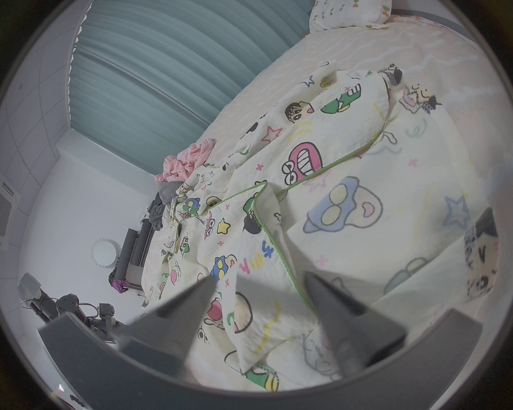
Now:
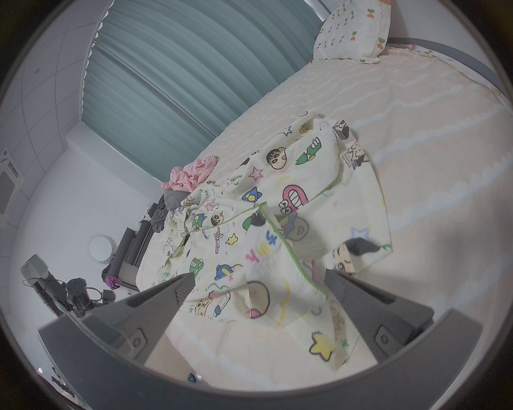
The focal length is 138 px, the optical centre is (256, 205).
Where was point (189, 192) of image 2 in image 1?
[185, 180]
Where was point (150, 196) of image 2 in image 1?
[149, 194]
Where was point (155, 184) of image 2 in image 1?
[152, 181]
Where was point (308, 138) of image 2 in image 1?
[338, 88]
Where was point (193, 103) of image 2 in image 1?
[183, 91]
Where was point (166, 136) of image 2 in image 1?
[158, 129]
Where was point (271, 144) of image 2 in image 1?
[289, 96]
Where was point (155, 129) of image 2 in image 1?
[147, 123]
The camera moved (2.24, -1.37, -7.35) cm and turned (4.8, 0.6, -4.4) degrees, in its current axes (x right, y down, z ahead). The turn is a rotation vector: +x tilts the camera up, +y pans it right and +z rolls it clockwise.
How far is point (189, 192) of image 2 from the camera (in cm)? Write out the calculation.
In image 1: (185, 180)
Lens distortion: too large to triangulate
Depth by eye ≈ 60.5 cm
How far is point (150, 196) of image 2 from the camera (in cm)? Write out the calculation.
In image 1: (149, 194)
Lens distortion: too large to triangulate
Depth by eye ≈ 219.8 cm
